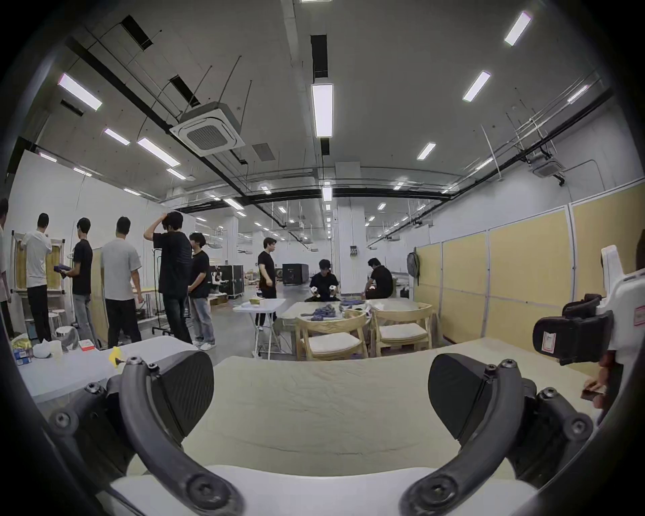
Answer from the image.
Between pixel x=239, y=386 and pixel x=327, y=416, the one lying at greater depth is pixel x=239, y=386.
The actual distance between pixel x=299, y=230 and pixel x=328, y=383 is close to 8.39 meters.
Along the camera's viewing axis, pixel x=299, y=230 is 8.93 meters out.
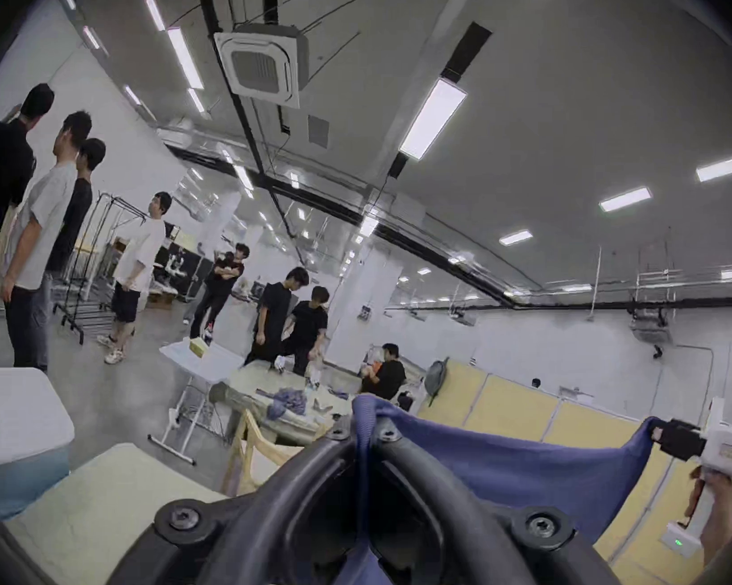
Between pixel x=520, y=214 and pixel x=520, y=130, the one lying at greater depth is pixel x=520, y=214.
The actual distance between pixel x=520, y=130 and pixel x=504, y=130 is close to 0.30 meters.
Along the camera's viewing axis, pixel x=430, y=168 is 5.51 meters out.
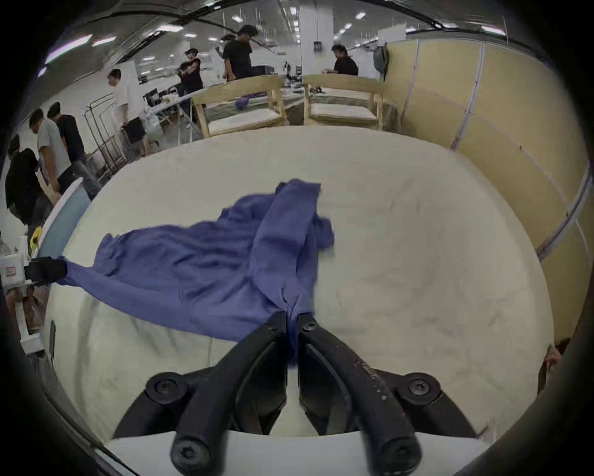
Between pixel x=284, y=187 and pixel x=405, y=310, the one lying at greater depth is pixel x=284, y=187.
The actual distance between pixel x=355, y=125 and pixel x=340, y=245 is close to 1.09 meters.
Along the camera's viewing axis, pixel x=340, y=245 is 0.27 meters out.
